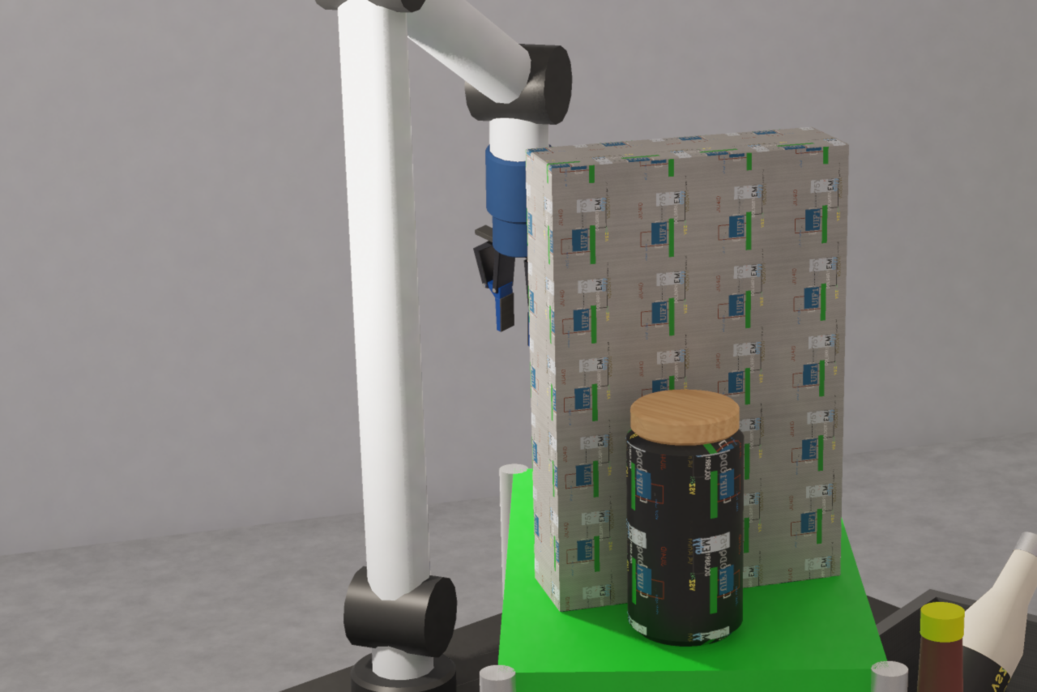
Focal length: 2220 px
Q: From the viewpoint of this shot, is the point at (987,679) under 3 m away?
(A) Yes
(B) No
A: A
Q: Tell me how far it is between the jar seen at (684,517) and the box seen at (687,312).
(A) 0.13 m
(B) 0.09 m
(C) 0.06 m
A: A
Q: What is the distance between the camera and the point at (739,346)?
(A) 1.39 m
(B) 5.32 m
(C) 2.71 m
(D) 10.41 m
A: A
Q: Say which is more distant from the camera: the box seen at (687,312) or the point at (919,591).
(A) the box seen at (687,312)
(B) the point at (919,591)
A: B
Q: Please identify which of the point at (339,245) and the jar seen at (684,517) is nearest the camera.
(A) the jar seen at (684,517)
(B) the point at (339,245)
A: A
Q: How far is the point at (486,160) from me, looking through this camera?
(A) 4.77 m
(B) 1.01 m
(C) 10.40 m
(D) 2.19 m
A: D
